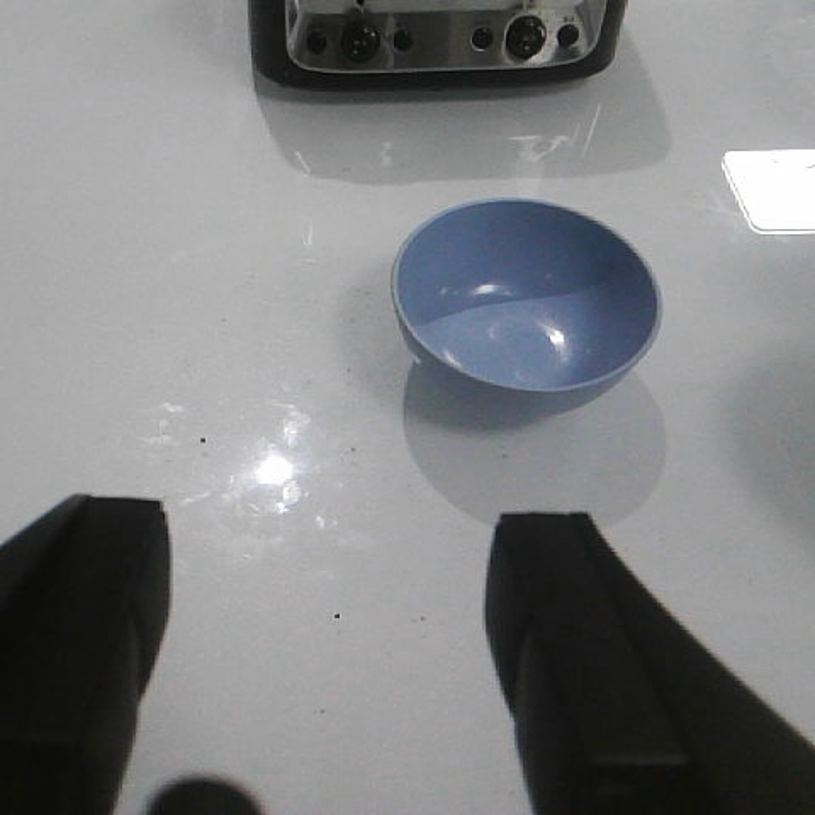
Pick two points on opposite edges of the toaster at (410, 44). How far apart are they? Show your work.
Real span ~ 25.9 cm
Endpoints: (252, 44), (615, 44)
Apparent span = 615 - 252 = 363 px
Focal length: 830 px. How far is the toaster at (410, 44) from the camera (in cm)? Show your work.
Distance from the camera = focal length * real span / apparent span = 830 * 25.9 / 363 = 59.2 cm
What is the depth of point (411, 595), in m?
0.382
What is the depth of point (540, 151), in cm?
58.3
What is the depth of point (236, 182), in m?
0.565
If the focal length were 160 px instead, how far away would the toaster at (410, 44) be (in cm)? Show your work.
Distance from the camera = focal length * real span / apparent span = 160 * 25.9 / 363 = 11.4 cm
